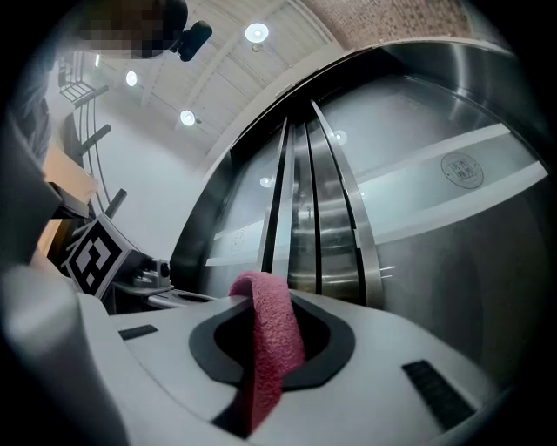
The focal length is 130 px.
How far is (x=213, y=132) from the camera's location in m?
3.779

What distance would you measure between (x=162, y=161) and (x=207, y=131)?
1.855 metres

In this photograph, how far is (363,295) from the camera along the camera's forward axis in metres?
0.213

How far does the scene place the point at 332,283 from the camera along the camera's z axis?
26.5 centimetres

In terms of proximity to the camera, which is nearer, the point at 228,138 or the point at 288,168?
the point at 288,168

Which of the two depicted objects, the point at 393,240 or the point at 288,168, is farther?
the point at 288,168

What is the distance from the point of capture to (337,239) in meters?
0.307

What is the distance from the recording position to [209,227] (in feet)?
3.229

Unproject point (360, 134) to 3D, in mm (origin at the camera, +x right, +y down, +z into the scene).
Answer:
(335, -365, 424)

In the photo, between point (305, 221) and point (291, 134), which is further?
point (291, 134)

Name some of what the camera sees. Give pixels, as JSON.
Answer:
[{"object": "pink cloth", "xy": [271, 349]}]

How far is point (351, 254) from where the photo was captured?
26.9 centimetres

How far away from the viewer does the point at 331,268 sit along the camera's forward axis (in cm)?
28.3

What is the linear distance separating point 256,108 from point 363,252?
4158 mm

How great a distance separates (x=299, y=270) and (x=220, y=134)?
520.1cm

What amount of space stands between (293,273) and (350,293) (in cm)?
15.4

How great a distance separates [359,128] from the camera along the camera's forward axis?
1.458 feet

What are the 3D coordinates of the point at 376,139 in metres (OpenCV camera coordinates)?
(0.354, -0.304, 0.361)
